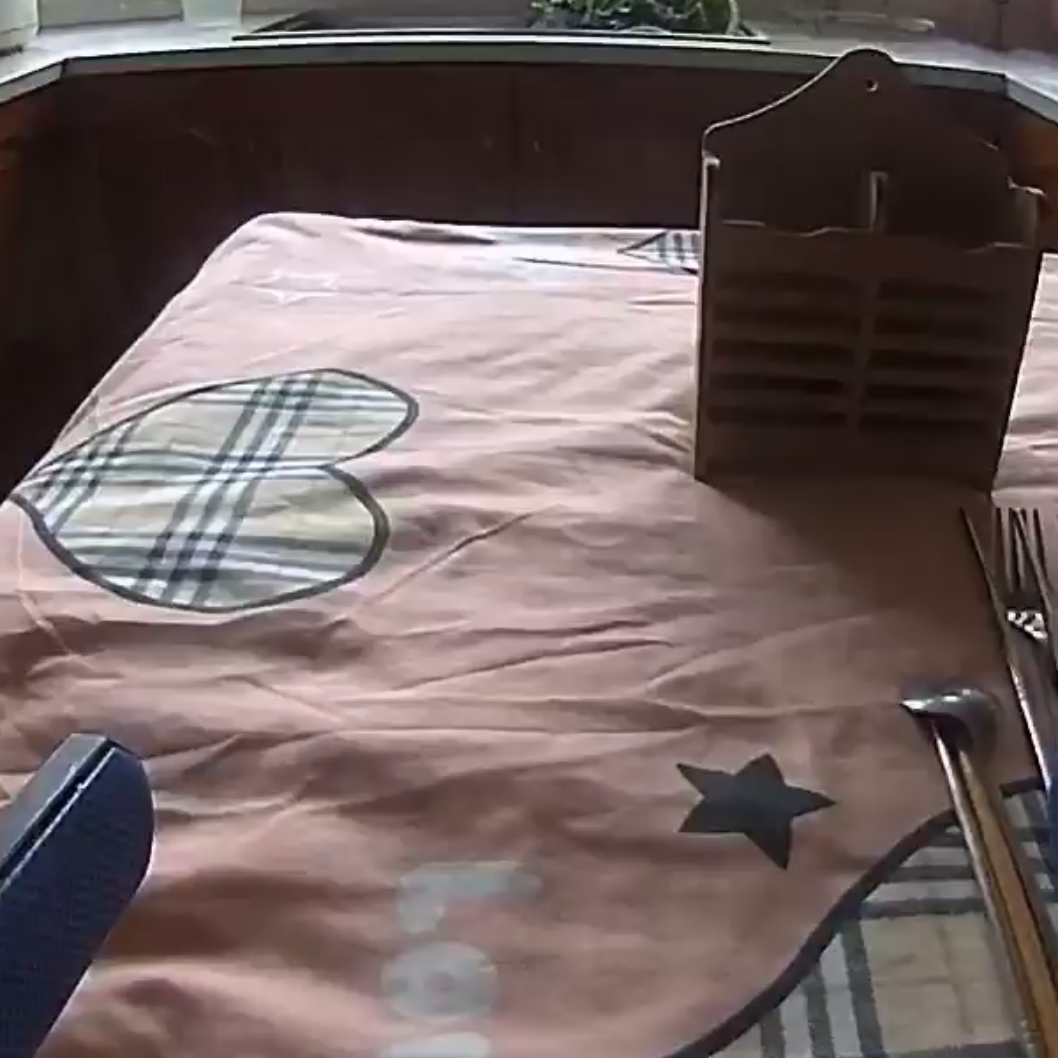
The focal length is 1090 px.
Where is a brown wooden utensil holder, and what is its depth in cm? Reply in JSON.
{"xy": [866, 233], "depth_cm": 43.0}
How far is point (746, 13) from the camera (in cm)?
184.1
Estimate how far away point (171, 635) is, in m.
0.351
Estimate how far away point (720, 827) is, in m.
0.291
